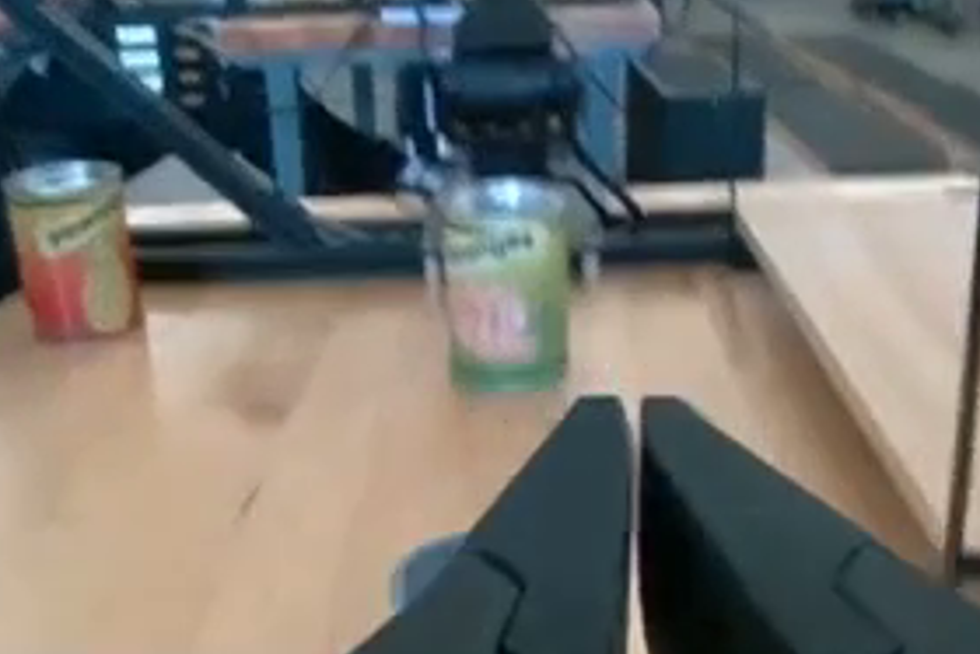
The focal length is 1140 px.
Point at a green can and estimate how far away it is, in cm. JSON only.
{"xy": [509, 232], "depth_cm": 59.1}
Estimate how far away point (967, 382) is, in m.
0.366
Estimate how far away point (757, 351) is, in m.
0.651
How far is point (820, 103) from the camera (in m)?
4.882
